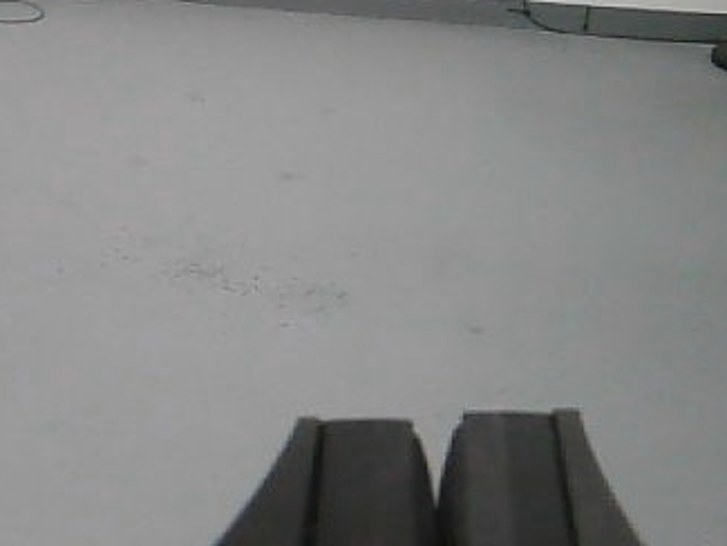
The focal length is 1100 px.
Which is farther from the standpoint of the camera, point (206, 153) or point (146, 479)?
point (206, 153)

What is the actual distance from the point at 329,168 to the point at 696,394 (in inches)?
42.51

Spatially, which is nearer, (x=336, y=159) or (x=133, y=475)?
(x=133, y=475)

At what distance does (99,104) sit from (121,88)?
13.4 centimetres

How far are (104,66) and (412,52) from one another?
0.920 m

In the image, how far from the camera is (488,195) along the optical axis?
7.969 ft

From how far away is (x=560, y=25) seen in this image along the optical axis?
12.221ft

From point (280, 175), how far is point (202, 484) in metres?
1.080

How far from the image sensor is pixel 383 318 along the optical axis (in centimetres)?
193.7

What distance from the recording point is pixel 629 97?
309.9cm

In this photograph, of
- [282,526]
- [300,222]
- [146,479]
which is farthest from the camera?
[300,222]

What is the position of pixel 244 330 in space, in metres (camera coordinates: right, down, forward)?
(-0.199, 0.097, 1.888)

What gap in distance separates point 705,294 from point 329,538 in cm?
205.5

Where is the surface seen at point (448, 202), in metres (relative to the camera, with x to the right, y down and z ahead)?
(0.187, -0.153, 2.395)

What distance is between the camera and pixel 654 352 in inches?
73.82

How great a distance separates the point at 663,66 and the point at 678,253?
1363mm

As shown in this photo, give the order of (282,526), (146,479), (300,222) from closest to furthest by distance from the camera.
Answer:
(282,526) → (146,479) → (300,222)

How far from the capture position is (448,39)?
11.588ft

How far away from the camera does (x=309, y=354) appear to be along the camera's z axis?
1.830 m

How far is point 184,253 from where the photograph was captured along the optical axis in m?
2.127

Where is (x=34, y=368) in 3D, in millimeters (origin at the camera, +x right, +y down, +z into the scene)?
(-508, 147, 1765)

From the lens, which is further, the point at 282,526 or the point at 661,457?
the point at 661,457

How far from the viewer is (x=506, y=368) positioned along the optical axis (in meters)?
1.816
